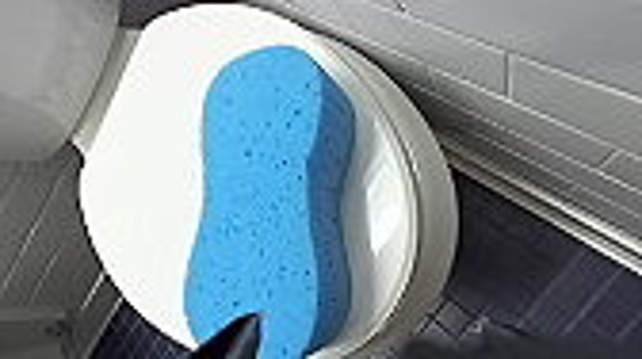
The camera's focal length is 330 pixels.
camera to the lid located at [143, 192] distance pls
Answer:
Roughly 17.4 inches
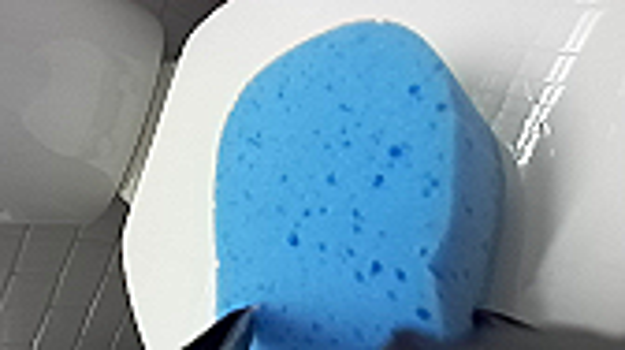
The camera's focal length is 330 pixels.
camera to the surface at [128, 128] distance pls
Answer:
Roughly 17.3 inches
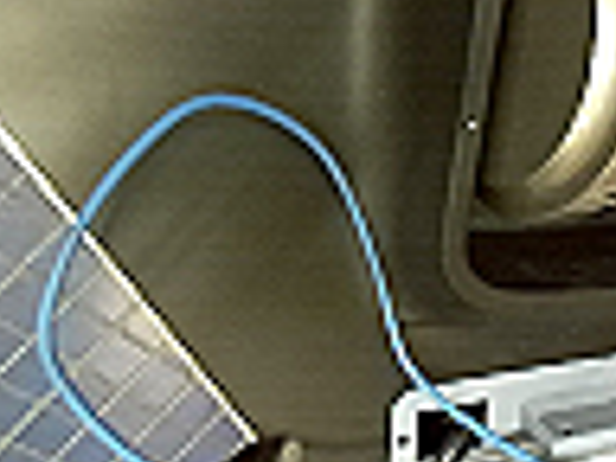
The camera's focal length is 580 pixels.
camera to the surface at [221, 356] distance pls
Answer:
Roughly 9.5 inches
